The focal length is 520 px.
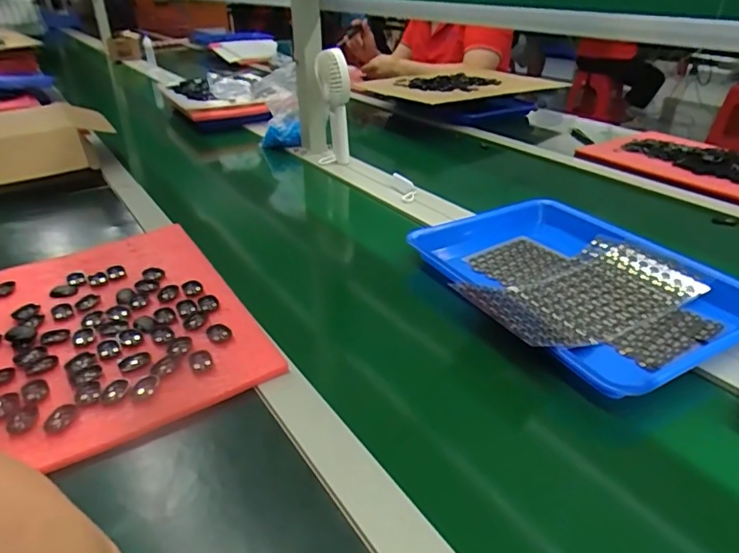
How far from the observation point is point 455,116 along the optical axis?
121.2 centimetres

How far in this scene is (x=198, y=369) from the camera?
46.7cm

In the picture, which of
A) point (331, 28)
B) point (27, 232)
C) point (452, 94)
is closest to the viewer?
point (27, 232)

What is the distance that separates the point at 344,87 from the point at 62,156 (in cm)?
48.2

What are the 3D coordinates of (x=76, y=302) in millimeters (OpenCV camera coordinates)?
(-320, 29, 567)

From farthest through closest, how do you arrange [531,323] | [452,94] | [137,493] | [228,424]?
[452,94], [531,323], [228,424], [137,493]

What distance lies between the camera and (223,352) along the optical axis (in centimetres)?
48.4

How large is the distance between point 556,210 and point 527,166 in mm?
381

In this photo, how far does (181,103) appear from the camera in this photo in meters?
1.334

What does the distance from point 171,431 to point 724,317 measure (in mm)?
538

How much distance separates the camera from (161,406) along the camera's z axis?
1.410ft

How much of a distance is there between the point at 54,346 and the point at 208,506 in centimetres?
24.6

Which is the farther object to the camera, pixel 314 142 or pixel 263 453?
pixel 314 142

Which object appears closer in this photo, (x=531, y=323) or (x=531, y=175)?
(x=531, y=323)

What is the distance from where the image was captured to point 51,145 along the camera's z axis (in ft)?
2.832

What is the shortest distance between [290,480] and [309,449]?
0.030 m

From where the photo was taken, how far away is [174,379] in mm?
459

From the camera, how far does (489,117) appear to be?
124.8 cm

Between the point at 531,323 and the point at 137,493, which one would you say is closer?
the point at 137,493

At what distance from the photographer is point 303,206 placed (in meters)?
1.098

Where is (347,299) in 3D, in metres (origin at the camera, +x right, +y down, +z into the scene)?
(-0.052, 0.054, 1.230)

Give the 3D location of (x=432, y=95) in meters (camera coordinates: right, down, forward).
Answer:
(0.146, -0.419, 1.205)

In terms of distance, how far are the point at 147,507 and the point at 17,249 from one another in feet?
1.953
